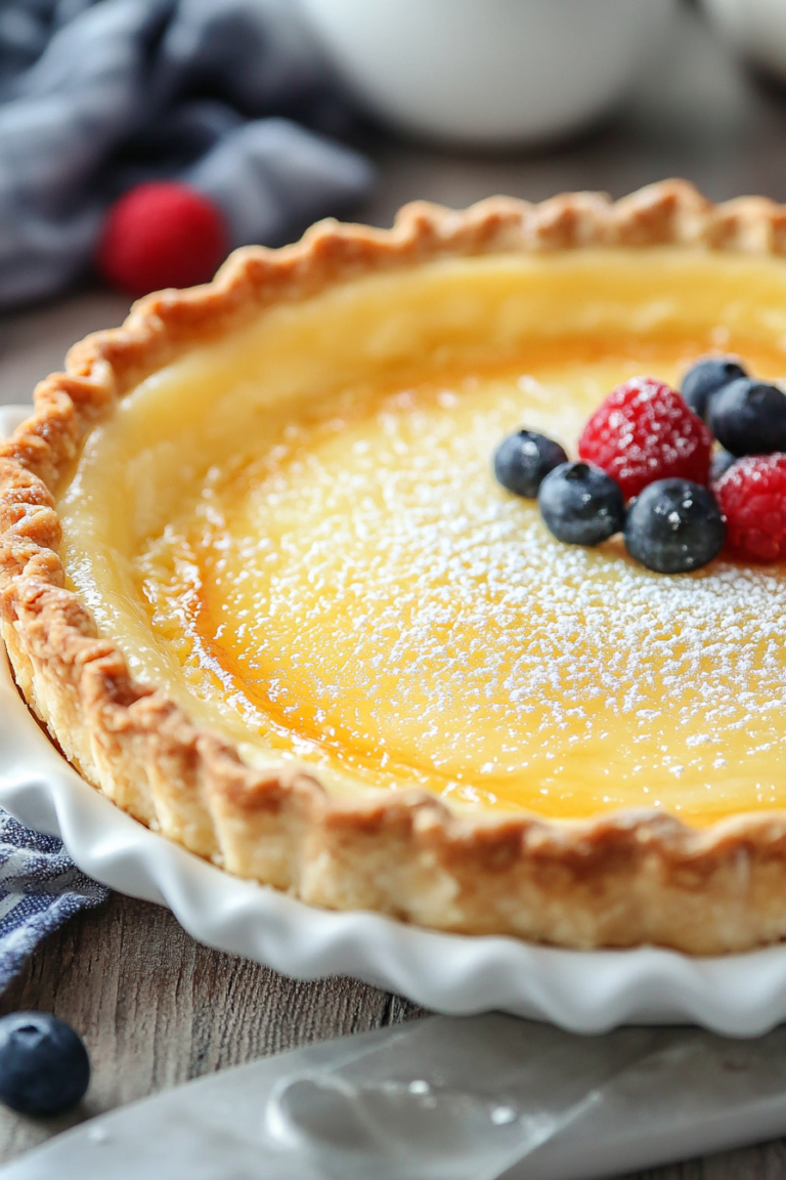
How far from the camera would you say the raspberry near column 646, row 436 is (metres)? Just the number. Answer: 0.333
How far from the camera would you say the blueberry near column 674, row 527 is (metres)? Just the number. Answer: 0.322
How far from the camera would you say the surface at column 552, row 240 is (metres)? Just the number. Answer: 0.397
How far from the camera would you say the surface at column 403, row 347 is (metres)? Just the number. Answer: 0.386
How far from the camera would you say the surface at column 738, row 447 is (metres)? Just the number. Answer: 0.342
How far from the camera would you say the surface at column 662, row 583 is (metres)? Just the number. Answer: 0.326
